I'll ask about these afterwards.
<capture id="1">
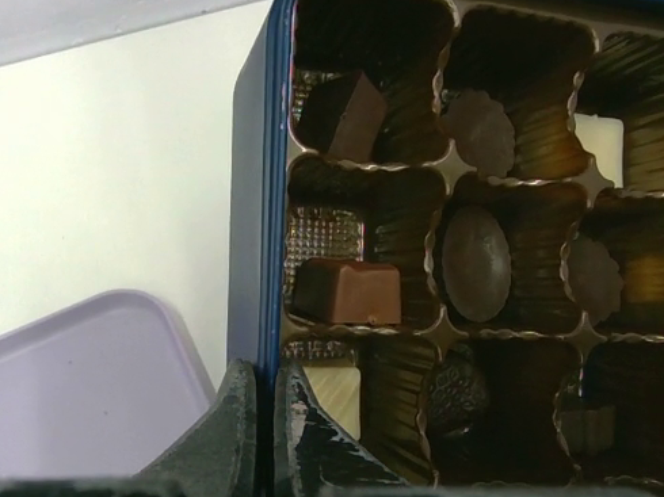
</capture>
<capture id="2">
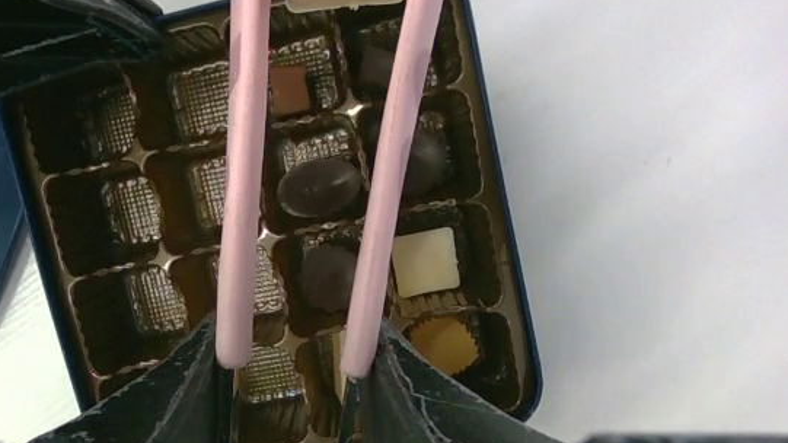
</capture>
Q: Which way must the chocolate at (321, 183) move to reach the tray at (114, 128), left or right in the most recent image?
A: left
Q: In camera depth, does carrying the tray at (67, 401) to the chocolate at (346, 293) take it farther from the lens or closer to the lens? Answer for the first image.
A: closer
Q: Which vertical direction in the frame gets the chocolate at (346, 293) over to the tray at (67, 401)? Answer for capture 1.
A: down
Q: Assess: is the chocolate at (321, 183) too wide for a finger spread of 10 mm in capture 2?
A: yes
